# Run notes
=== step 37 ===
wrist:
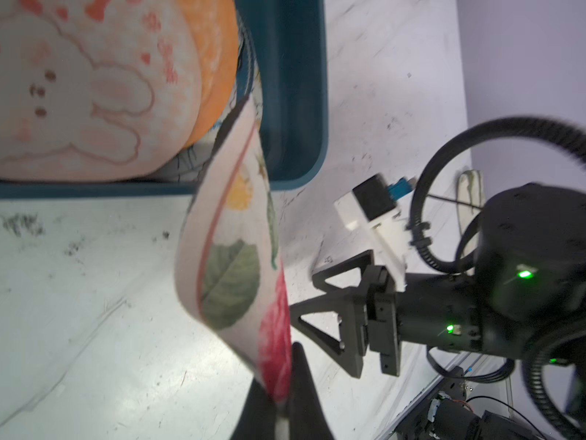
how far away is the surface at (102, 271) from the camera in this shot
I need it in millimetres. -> 205 millimetres
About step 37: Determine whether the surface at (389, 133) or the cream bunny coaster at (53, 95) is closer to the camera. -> the cream bunny coaster at (53, 95)
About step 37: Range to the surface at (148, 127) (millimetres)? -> 191 millimetres
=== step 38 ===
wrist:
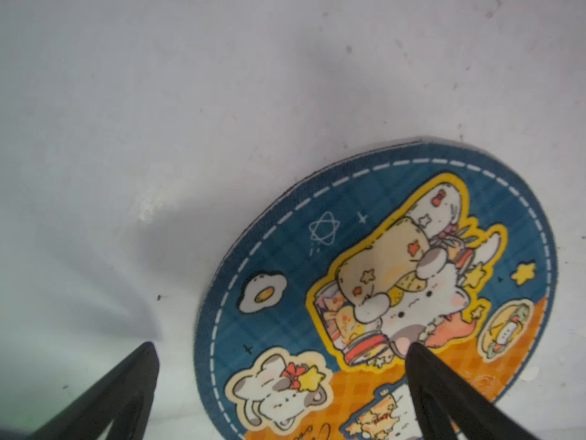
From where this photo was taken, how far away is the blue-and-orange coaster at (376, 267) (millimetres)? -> 104 millimetres
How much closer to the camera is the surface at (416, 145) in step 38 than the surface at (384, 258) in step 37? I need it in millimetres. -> 127 millimetres
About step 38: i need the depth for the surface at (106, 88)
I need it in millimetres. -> 68 millimetres
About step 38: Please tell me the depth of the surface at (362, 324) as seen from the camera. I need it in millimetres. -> 112 millimetres
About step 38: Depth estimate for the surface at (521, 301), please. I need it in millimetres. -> 128 millimetres
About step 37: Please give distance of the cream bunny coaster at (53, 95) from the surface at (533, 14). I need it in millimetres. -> 708 millimetres
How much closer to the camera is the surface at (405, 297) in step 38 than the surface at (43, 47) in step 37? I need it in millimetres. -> 47 millimetres
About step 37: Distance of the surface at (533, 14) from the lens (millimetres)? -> 447 millimetres
